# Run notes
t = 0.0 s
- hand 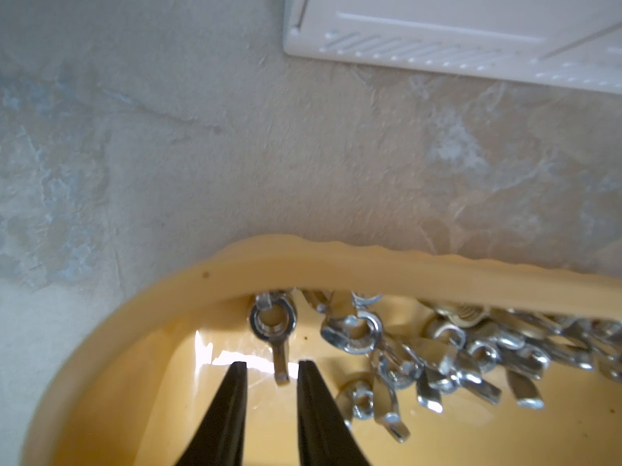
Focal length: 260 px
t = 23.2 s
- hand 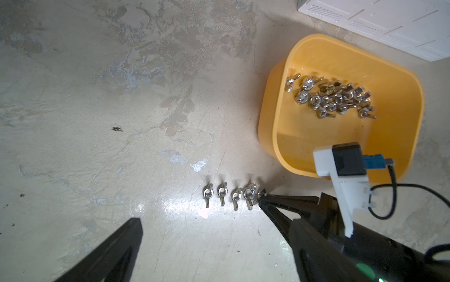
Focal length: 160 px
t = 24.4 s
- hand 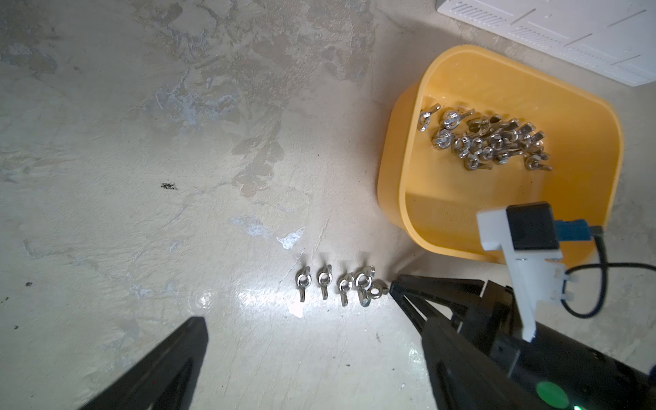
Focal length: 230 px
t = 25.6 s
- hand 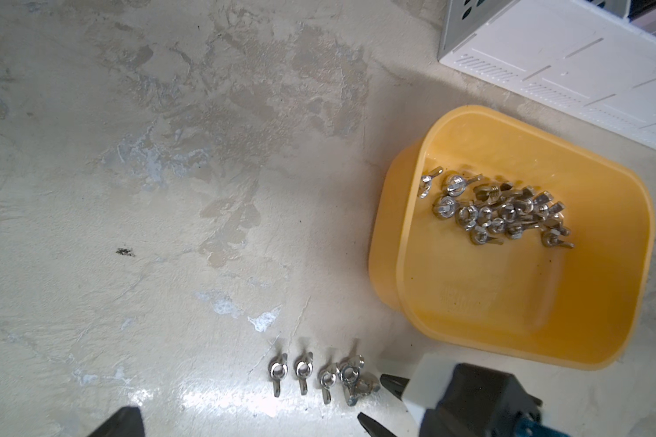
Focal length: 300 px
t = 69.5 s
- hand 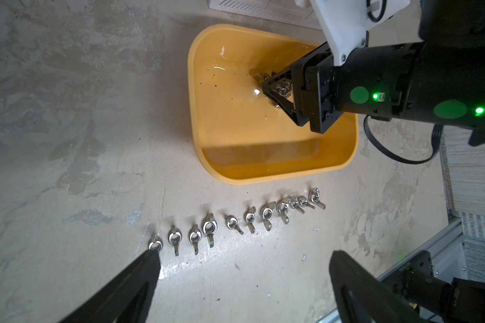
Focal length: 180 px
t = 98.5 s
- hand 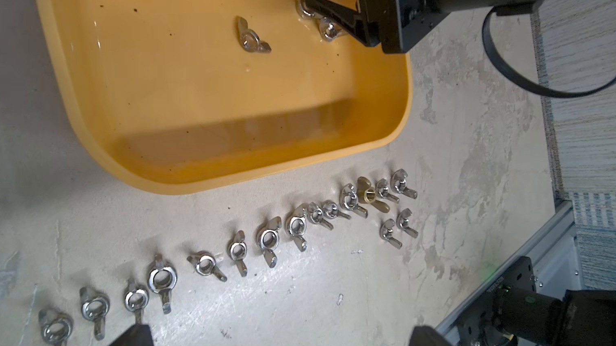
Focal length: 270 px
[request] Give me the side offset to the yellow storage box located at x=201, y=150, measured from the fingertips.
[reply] 0.064 meters to the left
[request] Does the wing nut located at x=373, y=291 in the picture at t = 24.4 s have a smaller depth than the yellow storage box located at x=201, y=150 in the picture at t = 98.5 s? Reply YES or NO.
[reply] NO
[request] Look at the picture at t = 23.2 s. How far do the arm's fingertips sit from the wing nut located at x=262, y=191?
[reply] Approximately 0.185 meters
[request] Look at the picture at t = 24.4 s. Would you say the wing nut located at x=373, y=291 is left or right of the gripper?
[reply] Right
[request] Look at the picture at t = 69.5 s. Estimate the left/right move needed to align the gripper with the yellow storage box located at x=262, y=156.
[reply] 0.024 meters to the right
